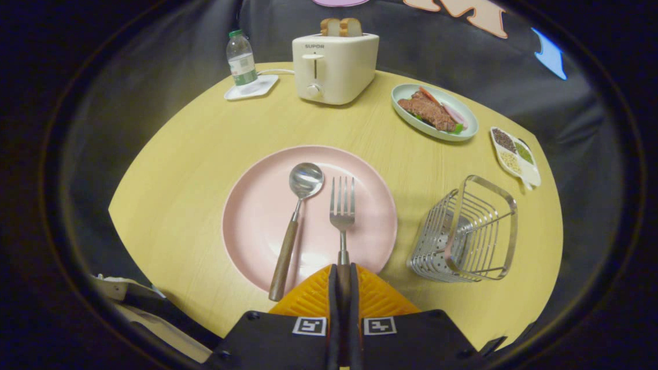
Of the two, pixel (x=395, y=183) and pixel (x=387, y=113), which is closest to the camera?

That's pixel (x=395, y=183).

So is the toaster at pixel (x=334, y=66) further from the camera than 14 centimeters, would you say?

yes

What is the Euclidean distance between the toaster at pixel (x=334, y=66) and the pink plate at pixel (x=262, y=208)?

approx 28.3 centimeters

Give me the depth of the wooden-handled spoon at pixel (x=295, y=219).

Close to 21.2 centimeters.

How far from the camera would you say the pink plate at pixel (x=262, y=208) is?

It's about 23.7 centimeters away.

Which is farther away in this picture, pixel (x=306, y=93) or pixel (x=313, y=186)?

Pixel (x=306, y=93), it's more distant.

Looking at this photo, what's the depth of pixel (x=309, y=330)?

It's 5.4 centimeters away.

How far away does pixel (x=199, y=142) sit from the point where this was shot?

About 33.5 centimeters from the camera.

